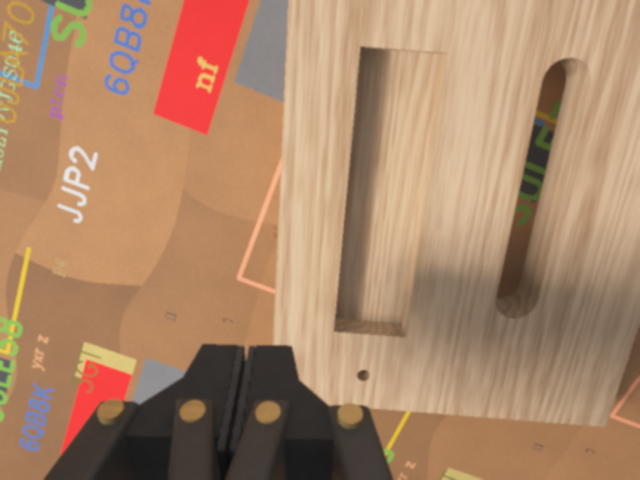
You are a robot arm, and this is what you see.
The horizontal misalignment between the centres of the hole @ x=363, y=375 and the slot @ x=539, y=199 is 8 cm.
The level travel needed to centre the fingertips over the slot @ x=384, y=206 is 4 cm.
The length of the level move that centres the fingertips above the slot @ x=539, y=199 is 9 cm.
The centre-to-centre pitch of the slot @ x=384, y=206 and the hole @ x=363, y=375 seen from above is 6 cm.
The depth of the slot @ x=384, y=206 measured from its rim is 1 cm.
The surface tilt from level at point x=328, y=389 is 0 degrees.
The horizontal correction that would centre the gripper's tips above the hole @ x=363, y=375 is 5 cm.
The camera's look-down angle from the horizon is 71 degrees.
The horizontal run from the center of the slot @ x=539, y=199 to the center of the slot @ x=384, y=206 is 5 cm.
